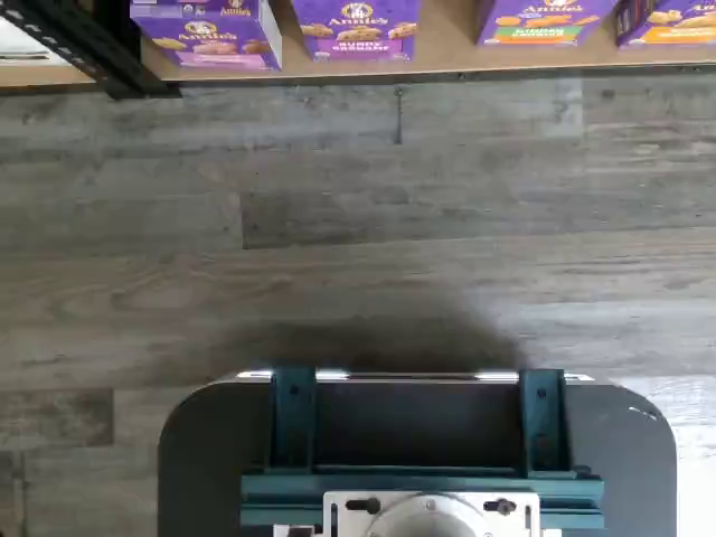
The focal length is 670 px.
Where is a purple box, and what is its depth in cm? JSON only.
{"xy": [217, 34], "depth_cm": 76.9}
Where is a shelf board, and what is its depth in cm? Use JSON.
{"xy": [449, 49], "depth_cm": 91.8}
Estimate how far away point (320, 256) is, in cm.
98.8
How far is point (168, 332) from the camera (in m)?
0.994
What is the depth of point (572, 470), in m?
0.600
